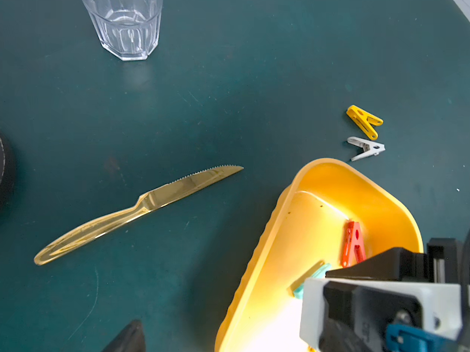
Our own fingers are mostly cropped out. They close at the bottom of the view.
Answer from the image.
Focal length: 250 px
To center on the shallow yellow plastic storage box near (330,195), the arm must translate right.
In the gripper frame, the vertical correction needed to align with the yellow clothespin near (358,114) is 25 mm up.
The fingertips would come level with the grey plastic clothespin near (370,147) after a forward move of 278 mm.
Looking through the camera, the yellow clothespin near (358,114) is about 352 mm away.
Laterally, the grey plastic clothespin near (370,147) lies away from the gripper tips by 184 mm to the right.
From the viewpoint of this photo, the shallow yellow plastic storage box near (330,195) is 307 mm away.
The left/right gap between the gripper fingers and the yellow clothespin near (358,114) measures 168 mm to the right.
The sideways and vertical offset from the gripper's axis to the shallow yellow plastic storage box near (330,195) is 112 mm to the right and 50 mm down.
